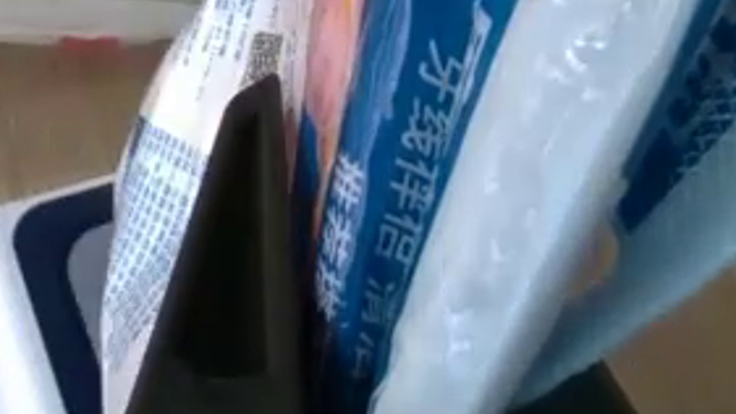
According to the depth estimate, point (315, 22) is 10.3 centimeters from the camera.
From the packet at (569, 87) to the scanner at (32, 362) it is 19.2 centimeters.
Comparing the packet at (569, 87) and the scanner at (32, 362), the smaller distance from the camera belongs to the packet.
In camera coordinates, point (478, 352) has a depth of 6.6 centimeters.
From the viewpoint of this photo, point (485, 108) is 6.4 centimeters away.
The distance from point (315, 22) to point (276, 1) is 2.1 centimeters.
